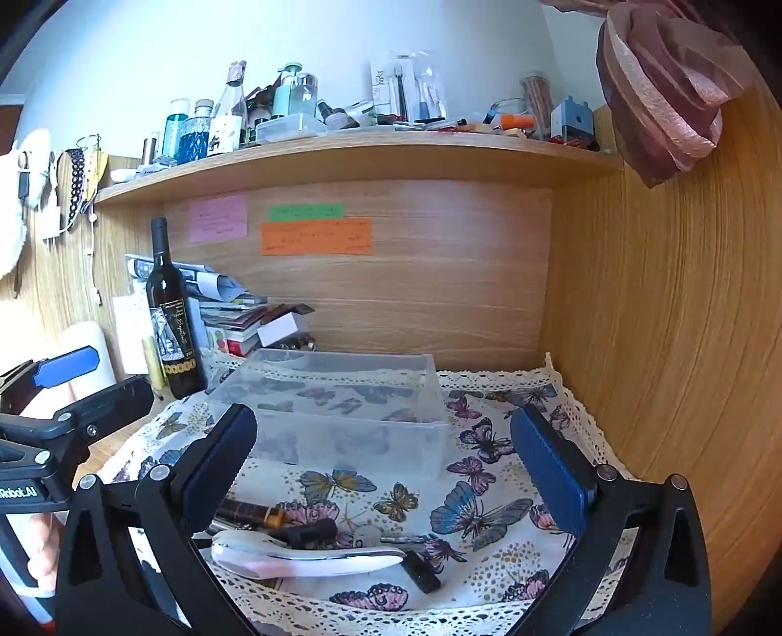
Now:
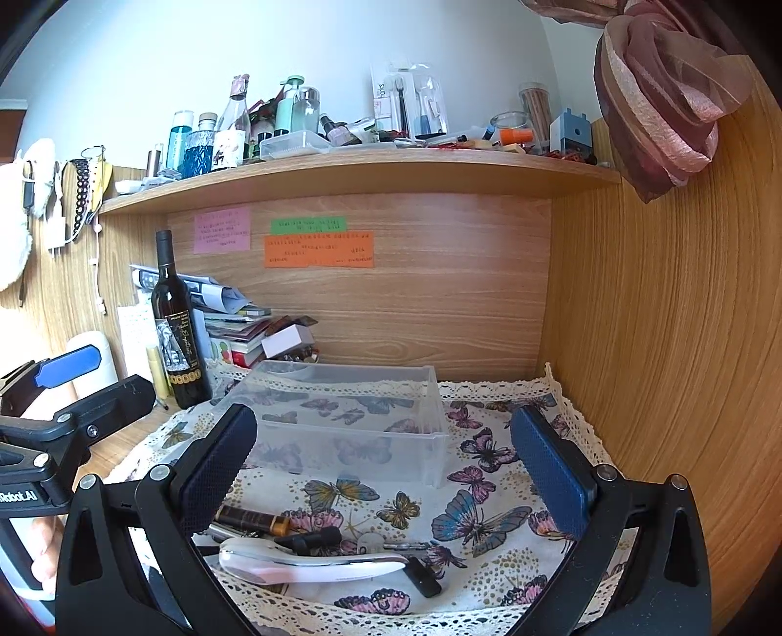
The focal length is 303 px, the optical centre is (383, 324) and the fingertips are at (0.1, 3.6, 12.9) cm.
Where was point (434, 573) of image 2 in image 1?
[433, 568]
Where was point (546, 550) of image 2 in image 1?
[547, 544]
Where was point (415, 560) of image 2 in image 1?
[413, 554]
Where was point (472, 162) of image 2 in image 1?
[473, 145]
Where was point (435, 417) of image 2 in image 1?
[434, 407]
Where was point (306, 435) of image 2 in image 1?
[302, 425]
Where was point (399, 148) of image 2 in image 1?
[398, 132]
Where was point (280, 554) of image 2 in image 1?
[275, 547]
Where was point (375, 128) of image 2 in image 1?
[373, 111]
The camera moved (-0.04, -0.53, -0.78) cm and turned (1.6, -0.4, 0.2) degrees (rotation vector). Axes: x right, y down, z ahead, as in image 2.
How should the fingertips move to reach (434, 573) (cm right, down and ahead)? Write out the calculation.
In image 1: (433, 568)
Lens distortion: too large to triangulate
Depth by eye ≈ 18.3 cm
Right of the camera ≈ 4.2 cm
Down from the camera ≈ 20.5 cm
Offset = (right, down, depth) − fingertips = (4.2, 20.5, 18.3) − (0.1, 3.6, 12.9) = (4.1, 16.9, 5.4) cm
If I closed now, would that point be between the fingertips? no
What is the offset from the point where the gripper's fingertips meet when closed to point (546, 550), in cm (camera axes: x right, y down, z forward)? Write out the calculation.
In image 1: (547, 544)
Lens distortion: too large to triangulate
Depth by eye ≈ 17.8 cm
Right of the camera ≈ 14.1 cm
Down from the camera ≈ 19.6 cm
Offset = (right, down, depth) − fingertips = (14.1, 19.6, 17.8) − (0.1, 3.6, 12.9) = (14.0, 16.0, 4.9) cm
If I closed now, would that point be between the fingertips? no
